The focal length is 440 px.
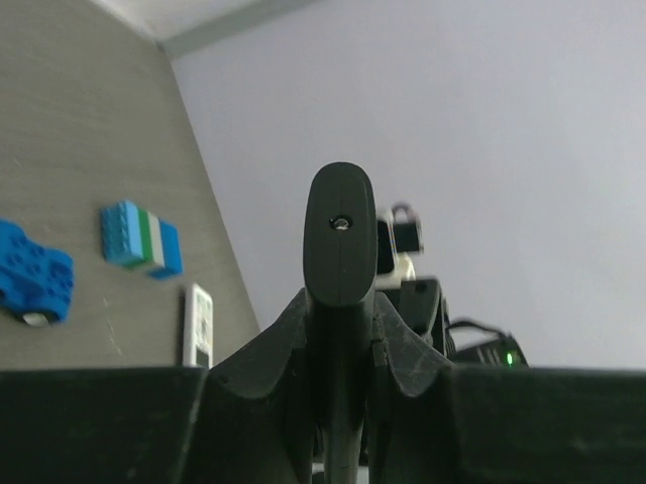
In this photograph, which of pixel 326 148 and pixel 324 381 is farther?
pixel 326 148

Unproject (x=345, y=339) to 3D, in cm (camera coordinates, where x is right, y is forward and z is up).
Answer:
(0.5, 8.9, -2.0)

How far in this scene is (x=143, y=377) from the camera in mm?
35

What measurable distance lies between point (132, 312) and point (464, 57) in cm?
67.5

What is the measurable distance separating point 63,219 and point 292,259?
44.1 centimetres

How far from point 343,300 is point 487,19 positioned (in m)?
0.837

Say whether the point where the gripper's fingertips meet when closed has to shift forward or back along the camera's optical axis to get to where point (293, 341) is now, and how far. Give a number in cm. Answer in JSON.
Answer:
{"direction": "back", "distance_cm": 5.4}

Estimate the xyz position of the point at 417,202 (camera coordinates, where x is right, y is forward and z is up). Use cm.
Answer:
(17.4, 79.3, 7.3)

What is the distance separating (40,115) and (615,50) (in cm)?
86.5

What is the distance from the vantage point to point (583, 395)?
3.2 centimetres

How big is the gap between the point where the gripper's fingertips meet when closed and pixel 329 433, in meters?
0.051

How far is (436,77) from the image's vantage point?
775 millimetres

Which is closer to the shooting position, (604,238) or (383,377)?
(383,377)

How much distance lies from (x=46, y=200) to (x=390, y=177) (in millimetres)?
540

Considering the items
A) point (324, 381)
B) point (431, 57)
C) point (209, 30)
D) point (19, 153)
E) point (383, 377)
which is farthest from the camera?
point (209, 30)

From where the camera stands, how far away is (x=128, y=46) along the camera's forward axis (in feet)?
2.273

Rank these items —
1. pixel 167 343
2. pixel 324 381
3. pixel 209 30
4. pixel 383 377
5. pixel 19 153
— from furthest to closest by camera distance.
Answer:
1. pixel 209 30
2. pixel 167 343
3. pixel 19 153
4. pixel 324 381
5. pixel 383 377

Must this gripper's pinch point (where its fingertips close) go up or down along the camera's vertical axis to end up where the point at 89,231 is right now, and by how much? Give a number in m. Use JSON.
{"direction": "up", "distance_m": 0.030}

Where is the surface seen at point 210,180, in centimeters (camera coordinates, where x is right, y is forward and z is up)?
(-21.3, 84.1, 11.6)

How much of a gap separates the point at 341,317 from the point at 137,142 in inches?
24.39

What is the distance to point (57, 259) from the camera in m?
0.375

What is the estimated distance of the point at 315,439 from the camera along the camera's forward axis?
0.112m

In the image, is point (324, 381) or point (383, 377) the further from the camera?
point (324, 381)

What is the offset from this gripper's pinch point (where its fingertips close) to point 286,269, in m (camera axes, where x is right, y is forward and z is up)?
(-0.074, 0.683, -0.034)

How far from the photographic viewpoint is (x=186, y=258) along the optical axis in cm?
64.8

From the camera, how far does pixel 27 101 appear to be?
0.446 meters

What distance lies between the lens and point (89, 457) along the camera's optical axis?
0.103 ft
